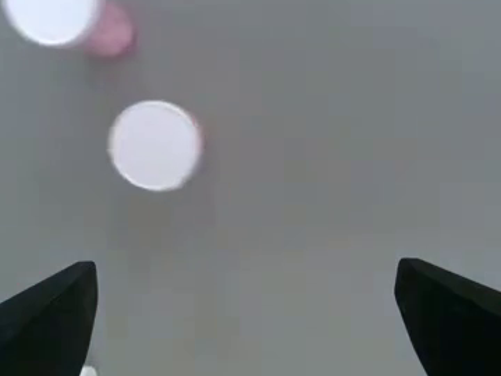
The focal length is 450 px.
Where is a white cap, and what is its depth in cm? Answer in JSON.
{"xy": [156, 134], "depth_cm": 13.0}
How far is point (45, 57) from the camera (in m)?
0.186
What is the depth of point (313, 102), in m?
0.184
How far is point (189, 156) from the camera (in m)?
0.131
